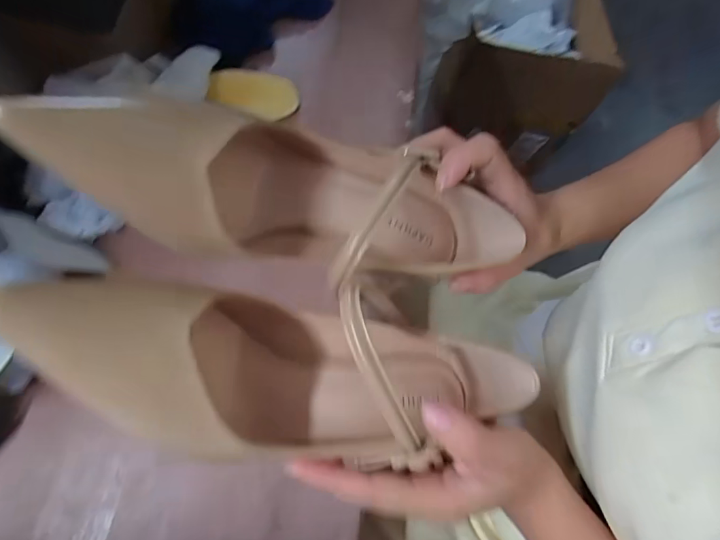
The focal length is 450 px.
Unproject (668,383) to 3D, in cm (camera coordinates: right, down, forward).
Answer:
(15.4, 5.7, 22.9)

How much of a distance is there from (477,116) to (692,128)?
31.09 inches

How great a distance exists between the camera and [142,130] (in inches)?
7.30

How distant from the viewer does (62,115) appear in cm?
16.8

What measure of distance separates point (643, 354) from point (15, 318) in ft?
0.963

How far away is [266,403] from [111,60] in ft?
1.204

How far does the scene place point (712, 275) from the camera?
0.231m

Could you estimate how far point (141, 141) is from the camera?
0.185 m

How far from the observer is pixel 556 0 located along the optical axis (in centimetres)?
112.8

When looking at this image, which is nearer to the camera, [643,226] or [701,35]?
[643,226]

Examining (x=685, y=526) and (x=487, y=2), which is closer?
(x=685, y=526)

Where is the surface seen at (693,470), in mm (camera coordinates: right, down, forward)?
(151, 91, 208)

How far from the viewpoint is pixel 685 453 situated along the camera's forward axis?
0.700ft

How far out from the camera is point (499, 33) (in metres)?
1.115

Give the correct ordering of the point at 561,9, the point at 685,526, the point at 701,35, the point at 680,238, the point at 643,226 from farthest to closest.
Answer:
the point at 701,35 → the point at 561,9 → the point at 643,226 → the point at 680,238 → the point at 685,526

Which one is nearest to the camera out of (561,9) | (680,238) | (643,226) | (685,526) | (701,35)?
(685,526)

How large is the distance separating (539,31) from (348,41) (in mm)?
751

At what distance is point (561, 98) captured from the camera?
3.646ft

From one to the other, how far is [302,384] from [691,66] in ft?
7.092

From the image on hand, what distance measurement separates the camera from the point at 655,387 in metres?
0.234

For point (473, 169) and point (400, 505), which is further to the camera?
point (473, 169)

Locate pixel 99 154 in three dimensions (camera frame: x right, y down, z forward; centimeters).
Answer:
(-10.4, -4.6, 17.8)

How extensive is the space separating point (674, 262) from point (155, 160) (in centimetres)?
27.1
